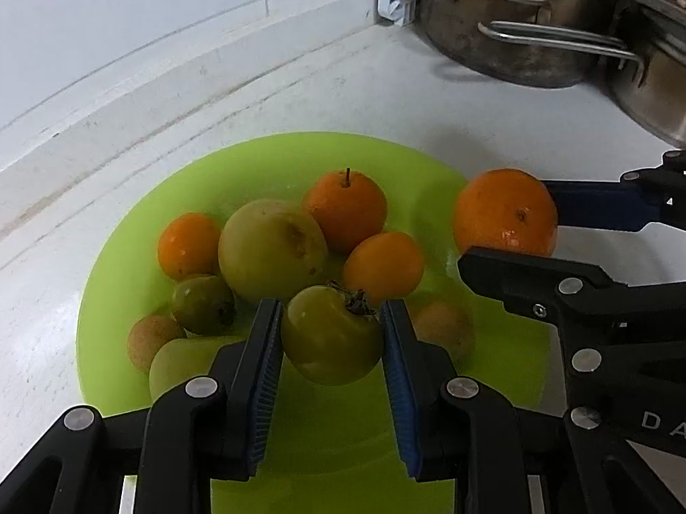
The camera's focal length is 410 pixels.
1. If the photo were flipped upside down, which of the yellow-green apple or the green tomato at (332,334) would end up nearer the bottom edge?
the yellow-green apple
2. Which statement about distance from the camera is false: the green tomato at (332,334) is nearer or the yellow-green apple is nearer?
the yellow-green apple is nearer
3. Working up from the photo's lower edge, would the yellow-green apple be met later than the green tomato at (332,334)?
yes
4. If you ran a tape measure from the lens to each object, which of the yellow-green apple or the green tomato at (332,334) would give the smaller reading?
the green tomato
